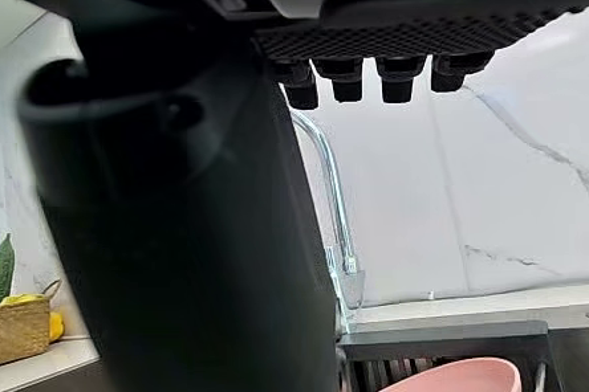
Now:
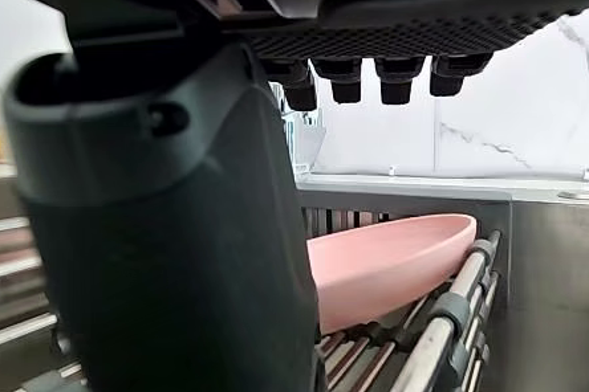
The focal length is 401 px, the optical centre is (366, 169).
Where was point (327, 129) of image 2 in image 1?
[365, 271]
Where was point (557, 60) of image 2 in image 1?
[553, 178]
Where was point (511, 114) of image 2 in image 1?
[527, 230]
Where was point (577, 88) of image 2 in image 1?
[578, 199]
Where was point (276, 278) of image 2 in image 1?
on the gripper
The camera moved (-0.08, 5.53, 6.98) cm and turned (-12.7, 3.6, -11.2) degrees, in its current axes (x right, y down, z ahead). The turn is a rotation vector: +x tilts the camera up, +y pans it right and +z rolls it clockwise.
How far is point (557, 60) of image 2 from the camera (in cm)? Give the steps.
Match in image 1: (553, 178)
Lens distortion: small
Without the rotation = (553, 178) rotated by (12.7, -3.6, 11.2) degrees = (528, 123)
Shift in y = 123 − 60 = 63 px
Pixels from centre = 123 − 169 = -46 px
Depth = (focal length × move down − pixels from centre × move ahead) ÷ shift = (401 × 5.53 − (-46) × 6.98) ÷ 63 = (2217.53 − (-321.08)) ÷ 63 = 2538.61 ÷ 63 = 40.3 cm
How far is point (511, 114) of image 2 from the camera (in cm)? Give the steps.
Match in image 1: (527, 230)
Lens distortion: small
Without the rotation = (527, 230) rotated by (12.7, -3.6, 11.2) degrees = (490, 167)
Shift in y = 167 − 114 = 53 px
Pixels from centre = 167 − 169 = -2 px
Depth = (focal length × move down − pixels from centre × move ahead) ÷ shift = (401 × 5.53 − (-2) × 6.98) ÷ 53 = (2217.53 − (-13.96)) ÷ 53 = 2231.49 ÷ 53 = 42.1 cm
